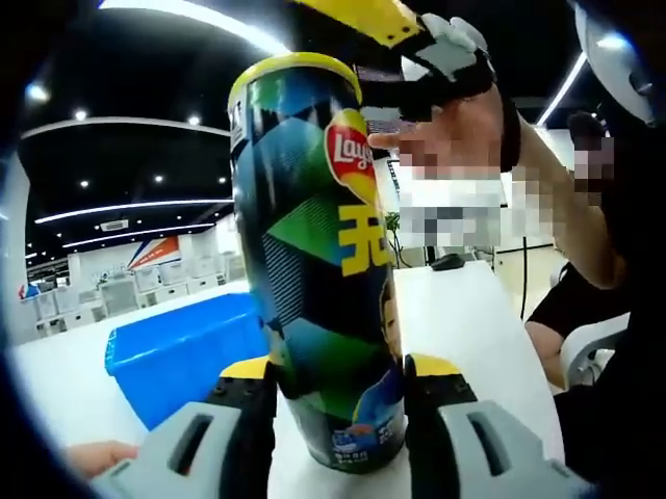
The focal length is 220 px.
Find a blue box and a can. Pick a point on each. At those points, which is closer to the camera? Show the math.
Blue box: at (188, 342), depth ≈ 14.2 cm
Can: at (306, 200), depth ≈ 6.7 cm
Compare the depths: 6.7 < 14.2
Closer: can
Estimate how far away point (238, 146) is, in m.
0.071
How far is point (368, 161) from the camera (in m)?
0.080
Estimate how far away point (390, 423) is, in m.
0.079
